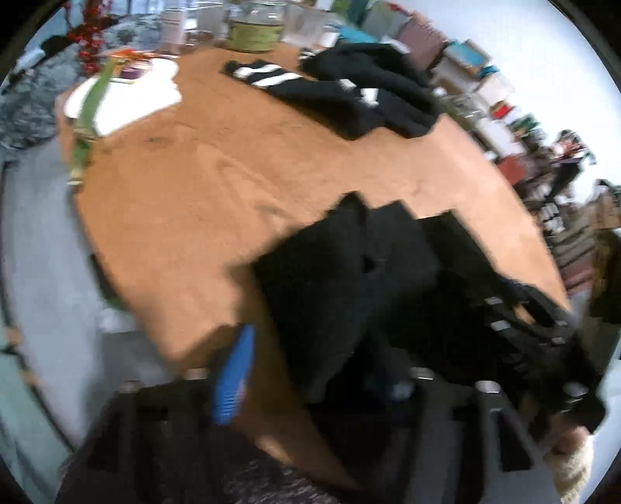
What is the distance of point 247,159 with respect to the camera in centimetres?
19.4

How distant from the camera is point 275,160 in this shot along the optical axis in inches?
7.95

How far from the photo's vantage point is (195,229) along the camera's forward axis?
16.2cm

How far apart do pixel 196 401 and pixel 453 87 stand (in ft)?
8.247

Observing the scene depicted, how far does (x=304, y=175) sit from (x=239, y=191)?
0.061 metres

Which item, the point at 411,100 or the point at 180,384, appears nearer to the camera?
the point at 180,384

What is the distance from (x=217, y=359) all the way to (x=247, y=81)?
0.324 metres

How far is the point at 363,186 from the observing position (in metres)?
0.223

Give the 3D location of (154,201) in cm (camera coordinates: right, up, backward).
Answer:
(-12.3, 5.4, -15.9)

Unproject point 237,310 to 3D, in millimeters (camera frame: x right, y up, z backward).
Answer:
(-46, -28, -153)

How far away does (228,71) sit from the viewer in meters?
0.240

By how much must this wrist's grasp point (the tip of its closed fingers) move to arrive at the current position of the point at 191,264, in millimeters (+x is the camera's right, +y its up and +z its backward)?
(-80, 37, -23)

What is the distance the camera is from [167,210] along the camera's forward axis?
16.0cm

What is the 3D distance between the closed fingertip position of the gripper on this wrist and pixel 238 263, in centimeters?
7.0

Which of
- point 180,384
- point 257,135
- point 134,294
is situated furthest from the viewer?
point 257,135

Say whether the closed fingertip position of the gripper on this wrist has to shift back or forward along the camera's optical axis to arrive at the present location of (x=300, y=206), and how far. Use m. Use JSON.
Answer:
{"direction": "forward", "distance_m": 0.063}

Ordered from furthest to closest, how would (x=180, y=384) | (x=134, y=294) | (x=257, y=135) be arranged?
1. (x=257, y=135)
2. (x=134, y=294)
3. (x=180, y=384)

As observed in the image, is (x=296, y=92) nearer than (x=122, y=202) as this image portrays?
No

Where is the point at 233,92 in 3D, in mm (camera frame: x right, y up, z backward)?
(-90, 214, -225)

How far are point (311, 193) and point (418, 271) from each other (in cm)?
11.3

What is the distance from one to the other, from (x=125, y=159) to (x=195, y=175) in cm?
8.0

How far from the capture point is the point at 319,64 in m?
0.265

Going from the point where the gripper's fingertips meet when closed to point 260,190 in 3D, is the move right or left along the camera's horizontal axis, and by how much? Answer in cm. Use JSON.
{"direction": "left", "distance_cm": 3.9}

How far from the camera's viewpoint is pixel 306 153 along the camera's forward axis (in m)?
0.216

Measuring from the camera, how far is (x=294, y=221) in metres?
0.187

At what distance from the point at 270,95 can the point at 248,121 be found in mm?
70
